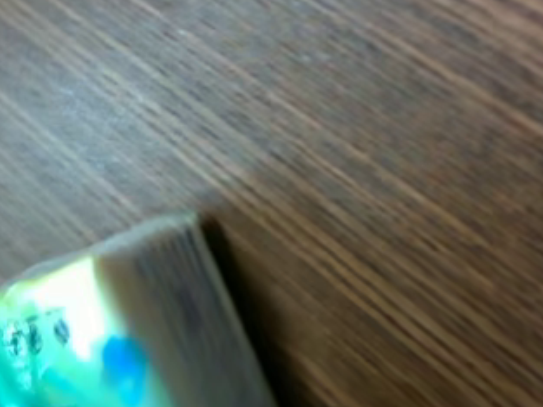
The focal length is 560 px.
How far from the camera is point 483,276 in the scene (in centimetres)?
8.0

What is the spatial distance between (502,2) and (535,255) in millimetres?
30

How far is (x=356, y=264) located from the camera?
87 millimetres

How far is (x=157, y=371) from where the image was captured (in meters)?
0.080

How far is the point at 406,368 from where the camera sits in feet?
0.287

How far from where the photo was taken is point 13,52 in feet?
0.355

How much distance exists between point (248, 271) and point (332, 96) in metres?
0.032

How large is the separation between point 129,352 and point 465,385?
48 millimetres

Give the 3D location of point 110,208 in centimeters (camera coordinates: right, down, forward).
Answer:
(-3.2, 0.1, 10.7)

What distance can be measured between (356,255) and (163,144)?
0.037 m

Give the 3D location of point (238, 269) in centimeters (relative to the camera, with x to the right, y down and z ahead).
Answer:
(-0.6, 1.1, 9.7)

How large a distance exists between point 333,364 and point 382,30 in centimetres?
5.1

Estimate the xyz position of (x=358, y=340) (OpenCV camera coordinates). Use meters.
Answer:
(0.013, 0.021, 0.090)

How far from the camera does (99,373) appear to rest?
81 mm

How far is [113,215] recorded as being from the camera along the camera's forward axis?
0.107 meters

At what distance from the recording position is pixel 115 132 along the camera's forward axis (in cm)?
10.1

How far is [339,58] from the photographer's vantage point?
0.263ft
